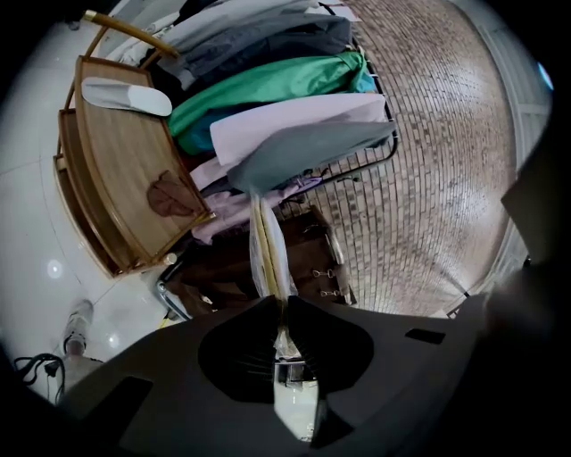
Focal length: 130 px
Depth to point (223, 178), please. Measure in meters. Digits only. 0.461
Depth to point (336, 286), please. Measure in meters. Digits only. 0.413
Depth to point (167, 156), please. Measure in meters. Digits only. 0.318
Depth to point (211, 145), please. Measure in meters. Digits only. 0.377
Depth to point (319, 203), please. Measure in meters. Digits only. 0.804
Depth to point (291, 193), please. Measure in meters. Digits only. 0.463
